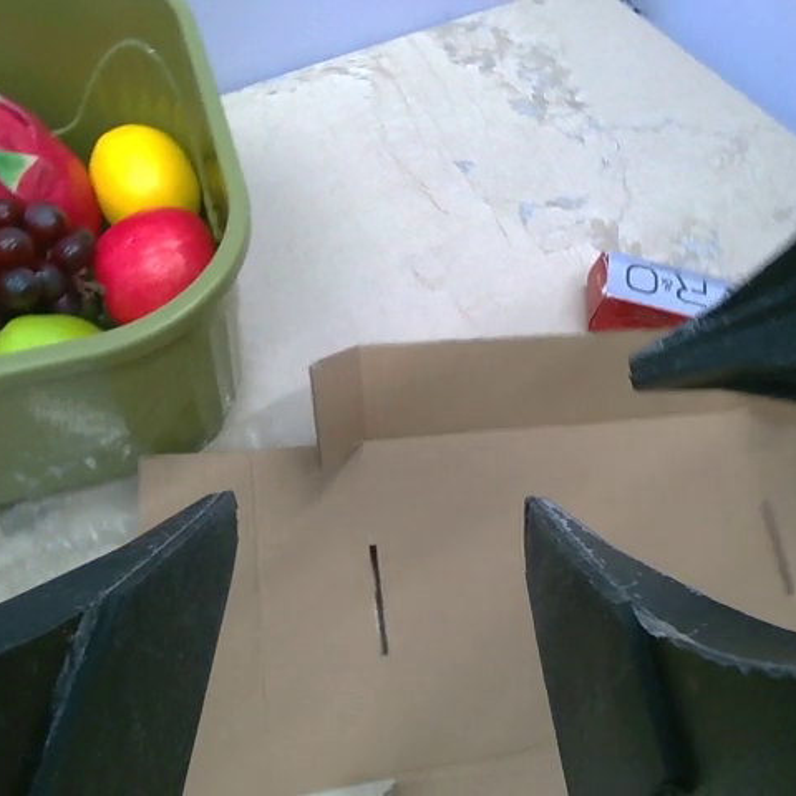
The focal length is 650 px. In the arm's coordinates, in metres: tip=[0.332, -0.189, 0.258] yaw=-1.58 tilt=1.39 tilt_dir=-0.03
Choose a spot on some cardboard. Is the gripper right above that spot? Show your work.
Cardboard: pixel (378, 659)
Going straight down, the gripper lands at: (342, 675)
Offset right in the picture ~ 0.020 m
Offset up in the picture ~ 0.009 m
Picture right, in the arm's axes = (cos(yaw), sin(yaw)) = (cos(-1.58), sin(-1.58)) = (-0.009, -1.000)
Picture up, in the arm's axes = (-sin(yaw), cos(yaw)) = (1.000, -0.009)
Move = offset right * picture right + offset up * picture up = 0.020 * (-0.009, -1.000) + 0.009 * (1.000, -0.009) = (0.009, -0.020) m
New position = tip + move = (0.332, -0.189) + (0.009, -0.020) = (0.341, -0.209) m
Length of the move = sqrt(0.009**2 + (-0.020)**2) = 0.022 m
Lined up (within 0.02 m)? 0.022 >= 0.02, so no
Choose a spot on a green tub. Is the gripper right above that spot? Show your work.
Green tub: pixel (7, 430)
Going straight down, the gripper lands at: (342, 675)
Offset right in the picture ~ -0.154 m
Offset up in the picture ~ 0.080 m
Picture right, in the arm's axes = (cos(yaw), sin(yaw)) = (cos(-1.58), sin(-1.58)) = (-0.009, -1.000)
Picture up, in the arm's axes = (-sin(yaw), cos(yaw)) = (1.000, -0.009)
Move = offset right * picture right + offset up * picture up = -0.154 * (-0.009, -1.000) + 0.080 * (1.000, -0.009) = (0.081, 0.153) m
New position = tip + move = (0.332, -0.189) + (0.081, 0.153) = (0.413, -0.036) m
Length of the move = sqrt(0.081**2 + 0.153**2) = 0.173 m
Lined up (within 0.02 m)? 0.173 >= 0.02, so no
